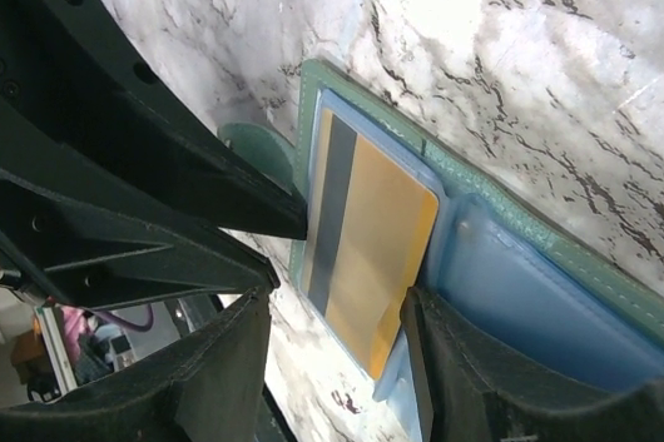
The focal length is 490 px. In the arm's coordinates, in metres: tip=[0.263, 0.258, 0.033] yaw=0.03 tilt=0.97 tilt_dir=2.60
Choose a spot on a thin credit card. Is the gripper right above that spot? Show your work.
Thin credit card: at (372, 192)
Going straight down, the gripper lands at: (386, 279)
Offset right in the image ≈ -0.006 m
Offset up in the image ≈ 0.028 m
Image right, in the arm's axes = (cos(yaw), sin(yaw)) = (cos(0.03), sin(0.03)) = (1.000, 0.030)
Image up, in the arm's axes = (-sin(yaw), cos(yaw)) = (-0.030, 1.000)
Move = offset right · image right + offset up · image up = -0.006 · (1.000, 0.030) + 0.028 · (-0.030, 1.000) = (-0.007, 0.028) m
New position = tip + move = (0.263, 0.258) + (-0.007, 0.028) = (0.256, 0.286) m
Length of the move = √((-0.007)² + 0.028²) = 0.029 m
Lined up (within 0.02 m)? 0.029 ≥ 0.02, so no
